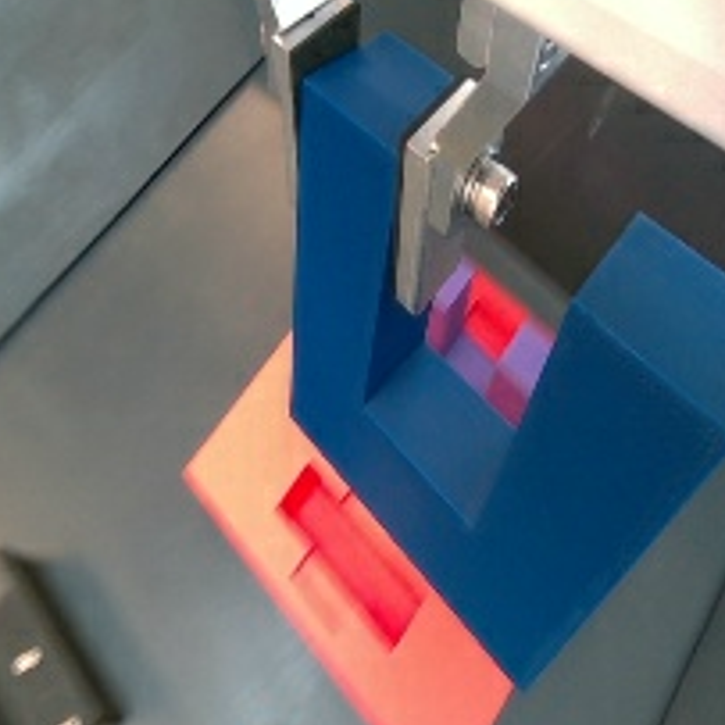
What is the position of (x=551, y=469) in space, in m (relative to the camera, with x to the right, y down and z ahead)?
(0.039, 0.016, 0.116)

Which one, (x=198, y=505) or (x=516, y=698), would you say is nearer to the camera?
(x=516, y=698)

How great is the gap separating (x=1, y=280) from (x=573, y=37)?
1.753 feet

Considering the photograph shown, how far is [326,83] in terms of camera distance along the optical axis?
122 millimetres

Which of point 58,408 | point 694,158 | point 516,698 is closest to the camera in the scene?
point 694,158

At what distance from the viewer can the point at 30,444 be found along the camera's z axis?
45.7cm

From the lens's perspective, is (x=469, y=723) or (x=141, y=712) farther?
(x=141, y=712)

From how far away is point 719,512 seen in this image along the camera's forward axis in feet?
1.389

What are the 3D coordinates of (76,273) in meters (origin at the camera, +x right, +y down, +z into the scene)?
(-0.267, -0.063, 0.506)

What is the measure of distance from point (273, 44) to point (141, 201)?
456 millimetres

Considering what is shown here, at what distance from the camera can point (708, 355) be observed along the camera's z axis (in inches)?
3.76

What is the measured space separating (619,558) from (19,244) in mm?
525

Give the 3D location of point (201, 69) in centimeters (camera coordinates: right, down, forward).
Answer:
(-16.1, -22.0, 54.4)

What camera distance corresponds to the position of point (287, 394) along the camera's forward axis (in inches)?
16.03

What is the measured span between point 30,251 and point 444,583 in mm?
474

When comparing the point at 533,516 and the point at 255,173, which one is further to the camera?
the point at 255,173

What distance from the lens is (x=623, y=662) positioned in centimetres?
39.5

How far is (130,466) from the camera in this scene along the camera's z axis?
0.450 m

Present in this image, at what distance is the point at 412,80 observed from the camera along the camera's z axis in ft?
0.415

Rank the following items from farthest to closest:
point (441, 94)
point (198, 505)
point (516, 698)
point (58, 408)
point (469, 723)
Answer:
point (58, 408), point (198, 505), point (516, 698), point (469, 723), point (441, 94)

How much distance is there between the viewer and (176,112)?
0.536 meters

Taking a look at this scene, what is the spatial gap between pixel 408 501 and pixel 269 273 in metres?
0.367

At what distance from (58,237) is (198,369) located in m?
0.166
